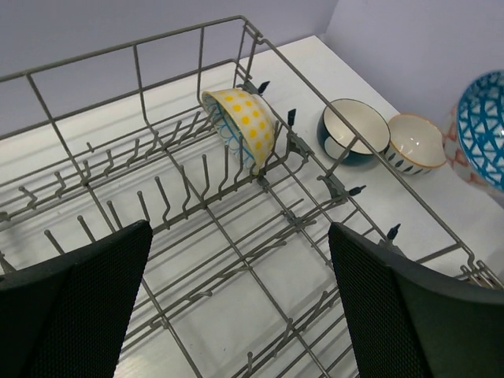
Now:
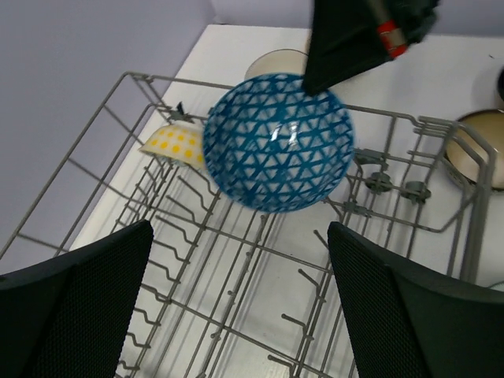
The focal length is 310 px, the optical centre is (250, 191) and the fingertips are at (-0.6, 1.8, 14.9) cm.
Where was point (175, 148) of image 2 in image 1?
[245, 119]
